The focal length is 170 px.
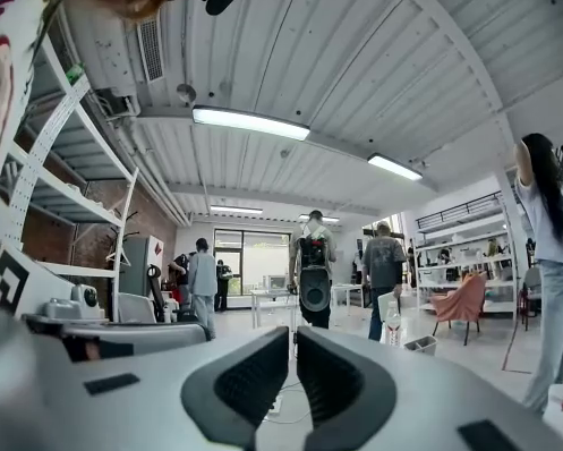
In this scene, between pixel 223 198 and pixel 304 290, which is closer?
pixel 304 290

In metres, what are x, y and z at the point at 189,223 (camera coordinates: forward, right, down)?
(4.739, -2.697, -0.084)

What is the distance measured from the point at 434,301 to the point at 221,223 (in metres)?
5.296

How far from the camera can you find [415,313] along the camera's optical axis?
2873 millimetres

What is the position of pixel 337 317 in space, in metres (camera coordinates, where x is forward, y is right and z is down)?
(3.488, 1.278, 2.131)

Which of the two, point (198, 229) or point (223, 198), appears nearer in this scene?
point (223, 198)

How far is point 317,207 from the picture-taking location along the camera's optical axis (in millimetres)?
4281

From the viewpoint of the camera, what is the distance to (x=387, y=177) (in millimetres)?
3105

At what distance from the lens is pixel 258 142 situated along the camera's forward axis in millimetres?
2426

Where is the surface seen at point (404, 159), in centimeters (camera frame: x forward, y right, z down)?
(252.0, 214.4, -121.7)

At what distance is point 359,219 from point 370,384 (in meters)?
5.636

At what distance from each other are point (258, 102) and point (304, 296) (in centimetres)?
222.5

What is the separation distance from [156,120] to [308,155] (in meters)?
2.204

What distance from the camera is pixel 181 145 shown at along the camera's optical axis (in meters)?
2.371

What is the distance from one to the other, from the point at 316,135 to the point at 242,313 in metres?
4.519

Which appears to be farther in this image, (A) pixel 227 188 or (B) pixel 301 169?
(A) pixel 227 188

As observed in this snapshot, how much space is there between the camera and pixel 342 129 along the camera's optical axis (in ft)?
7.000

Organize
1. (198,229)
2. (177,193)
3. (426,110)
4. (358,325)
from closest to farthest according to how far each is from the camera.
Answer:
1. (426,110)
2. (358,325)
3. (177,193)
4. (198,229)

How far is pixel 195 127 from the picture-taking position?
6.792ft

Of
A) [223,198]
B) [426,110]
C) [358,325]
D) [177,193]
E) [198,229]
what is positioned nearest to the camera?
[426,110]

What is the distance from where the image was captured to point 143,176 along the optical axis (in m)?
2.347

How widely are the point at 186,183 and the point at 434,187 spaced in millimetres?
5520

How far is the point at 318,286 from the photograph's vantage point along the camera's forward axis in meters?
1.657
